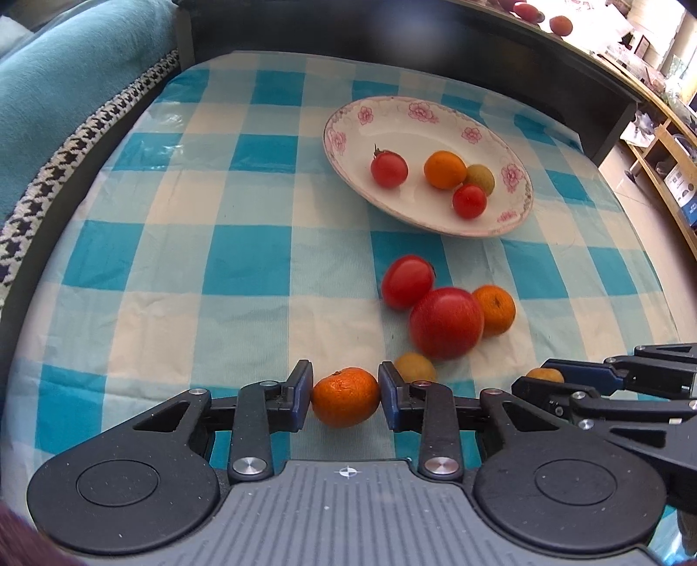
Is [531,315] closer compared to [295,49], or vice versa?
[531,315]

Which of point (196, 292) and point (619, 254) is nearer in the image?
point (196, 292)

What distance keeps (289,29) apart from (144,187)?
22.9cm

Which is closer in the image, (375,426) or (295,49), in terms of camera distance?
(375,426)

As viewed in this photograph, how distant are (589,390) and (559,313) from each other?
122 mm

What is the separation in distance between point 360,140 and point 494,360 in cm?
21.0

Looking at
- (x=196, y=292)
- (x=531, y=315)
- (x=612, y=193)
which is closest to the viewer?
(x=196, y=292)

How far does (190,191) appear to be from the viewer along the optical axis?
0.22 metres

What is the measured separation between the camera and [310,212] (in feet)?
0.76

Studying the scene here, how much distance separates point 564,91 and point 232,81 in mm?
428

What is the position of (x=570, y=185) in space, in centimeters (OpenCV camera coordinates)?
(26.1, -12.9, 30.1)

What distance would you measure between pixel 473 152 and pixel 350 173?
13.9cm

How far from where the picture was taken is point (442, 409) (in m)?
0.09

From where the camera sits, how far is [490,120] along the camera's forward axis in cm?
34.0

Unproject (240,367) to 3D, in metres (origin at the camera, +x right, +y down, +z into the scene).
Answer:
(-0.059, 0.040, 0.170)

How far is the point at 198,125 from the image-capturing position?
10.24 inches

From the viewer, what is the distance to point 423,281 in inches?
7.43

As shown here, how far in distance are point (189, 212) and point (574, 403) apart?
0.26 m

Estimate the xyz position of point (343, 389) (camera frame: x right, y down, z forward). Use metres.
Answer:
(-0.002, 0.040, 0.134)

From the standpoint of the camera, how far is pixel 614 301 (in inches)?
9.01

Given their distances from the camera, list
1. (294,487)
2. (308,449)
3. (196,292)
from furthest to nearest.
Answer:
(196,292), (308,449), (294,487)

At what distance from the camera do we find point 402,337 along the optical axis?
194 millimetres

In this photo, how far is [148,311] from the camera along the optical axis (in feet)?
0.57
